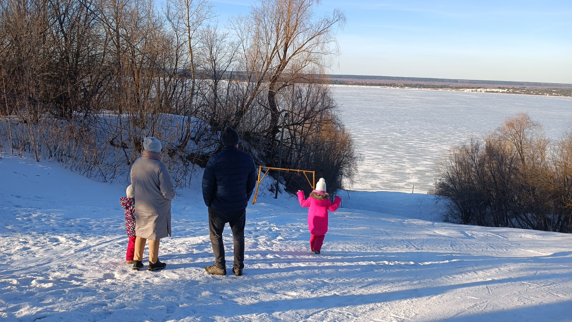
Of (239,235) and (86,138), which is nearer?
(239,235)

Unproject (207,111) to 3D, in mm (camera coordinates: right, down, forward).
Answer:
(-3841, -2416, 19047)

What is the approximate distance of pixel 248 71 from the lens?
65.2 ft

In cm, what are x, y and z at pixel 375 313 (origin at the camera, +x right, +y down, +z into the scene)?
(94, 159, 406)

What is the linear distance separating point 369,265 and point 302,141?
19.2 metres

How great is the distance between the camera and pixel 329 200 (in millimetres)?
6164

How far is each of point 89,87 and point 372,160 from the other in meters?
29.9

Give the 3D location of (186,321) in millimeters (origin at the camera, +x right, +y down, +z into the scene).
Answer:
(-920, 1480, 3580)

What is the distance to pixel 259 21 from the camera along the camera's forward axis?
20.0 m

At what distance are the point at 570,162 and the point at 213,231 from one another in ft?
98.1

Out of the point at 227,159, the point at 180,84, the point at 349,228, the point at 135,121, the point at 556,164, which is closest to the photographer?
the point at 227,159

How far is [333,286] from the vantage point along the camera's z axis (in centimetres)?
470

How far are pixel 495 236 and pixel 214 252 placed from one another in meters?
7.29

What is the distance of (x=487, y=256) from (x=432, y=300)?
3.05 m

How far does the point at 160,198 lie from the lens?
447cm

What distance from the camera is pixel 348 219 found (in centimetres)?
998

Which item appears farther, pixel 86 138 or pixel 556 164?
pixel 556 164

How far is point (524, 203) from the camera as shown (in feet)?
96.5

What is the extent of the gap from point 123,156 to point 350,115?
56421 mm

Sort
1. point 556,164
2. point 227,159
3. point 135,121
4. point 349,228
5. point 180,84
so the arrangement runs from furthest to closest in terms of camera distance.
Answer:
point 556,164
point 180,84
point 135,121
point 349,228
point 227,159

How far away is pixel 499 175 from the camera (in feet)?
102

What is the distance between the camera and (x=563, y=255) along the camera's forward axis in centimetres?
731
